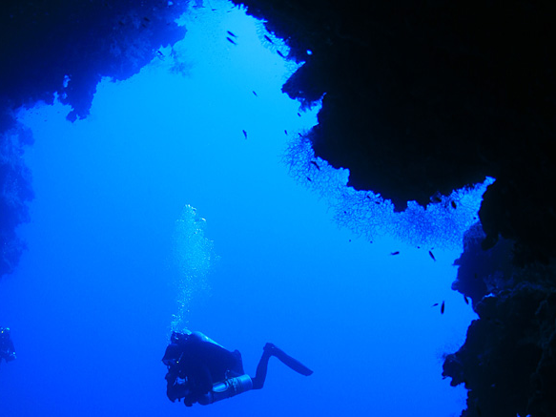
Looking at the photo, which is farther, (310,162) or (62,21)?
(62,21)

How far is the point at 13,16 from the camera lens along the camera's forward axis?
7.88 meters

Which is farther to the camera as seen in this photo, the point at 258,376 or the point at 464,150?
the point at 258,376

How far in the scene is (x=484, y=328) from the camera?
446cm

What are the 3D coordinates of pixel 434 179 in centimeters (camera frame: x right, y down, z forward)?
(159, -29, 421)

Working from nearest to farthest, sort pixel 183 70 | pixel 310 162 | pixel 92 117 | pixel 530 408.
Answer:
pixel 530 408, pixel 310 162, pixel 183 70, pixel 92 117

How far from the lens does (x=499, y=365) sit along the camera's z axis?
13.3 ft

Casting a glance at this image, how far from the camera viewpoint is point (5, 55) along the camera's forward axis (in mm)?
8409

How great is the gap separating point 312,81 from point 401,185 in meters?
1.58

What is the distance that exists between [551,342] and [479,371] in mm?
1355

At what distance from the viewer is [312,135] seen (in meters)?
4.91

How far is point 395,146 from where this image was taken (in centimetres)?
403

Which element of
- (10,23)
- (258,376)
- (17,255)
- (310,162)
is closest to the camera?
(310,162)

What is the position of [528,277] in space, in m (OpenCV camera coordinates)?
(2.49, 0.71, 4.19)

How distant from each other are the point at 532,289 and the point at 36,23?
34.1 ft

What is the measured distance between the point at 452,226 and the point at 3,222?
15576 millimetres

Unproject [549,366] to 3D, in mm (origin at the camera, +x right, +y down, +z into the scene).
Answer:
(1923, 1149, 2982)

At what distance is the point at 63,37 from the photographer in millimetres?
8614

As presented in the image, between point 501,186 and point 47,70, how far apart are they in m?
10.1

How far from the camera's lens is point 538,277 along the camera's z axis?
3946mm

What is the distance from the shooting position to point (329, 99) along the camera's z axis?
441 cm

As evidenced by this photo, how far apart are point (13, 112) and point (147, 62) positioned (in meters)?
4.57
